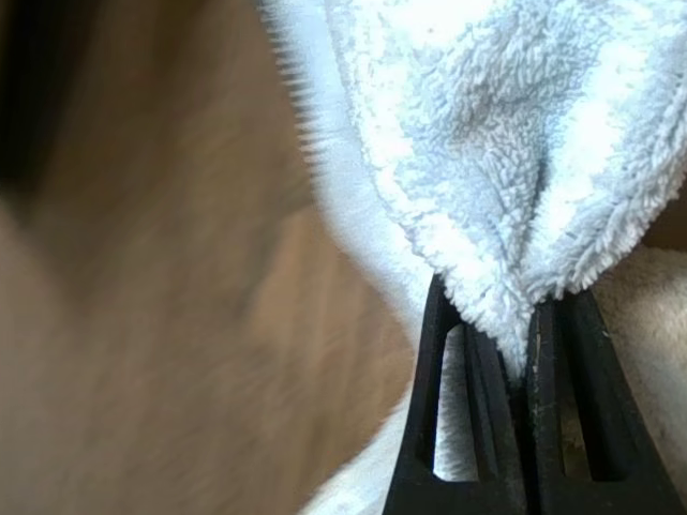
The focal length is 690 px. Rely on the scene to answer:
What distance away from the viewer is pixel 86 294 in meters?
0.270

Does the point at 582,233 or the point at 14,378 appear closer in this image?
the point at 582,233

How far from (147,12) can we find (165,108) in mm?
27

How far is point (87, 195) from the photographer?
0.252 meters

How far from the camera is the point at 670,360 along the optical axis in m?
0.115

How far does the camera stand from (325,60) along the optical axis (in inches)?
7.08

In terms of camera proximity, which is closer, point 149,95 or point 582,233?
point 582,233

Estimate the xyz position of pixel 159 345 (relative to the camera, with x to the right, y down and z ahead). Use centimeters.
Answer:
(-6.4, 3.2, 25.3)

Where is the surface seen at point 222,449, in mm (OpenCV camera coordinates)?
(-42, 69, 250)

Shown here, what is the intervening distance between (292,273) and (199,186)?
40mm

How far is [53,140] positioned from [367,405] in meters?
0.141

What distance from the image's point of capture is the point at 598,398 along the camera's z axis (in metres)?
0.089

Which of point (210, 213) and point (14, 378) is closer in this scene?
point (210, 213)

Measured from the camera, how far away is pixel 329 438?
219 mm

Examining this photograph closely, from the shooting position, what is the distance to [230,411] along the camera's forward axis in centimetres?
24.3

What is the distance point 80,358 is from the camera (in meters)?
0.284

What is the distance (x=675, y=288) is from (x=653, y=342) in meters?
0.011
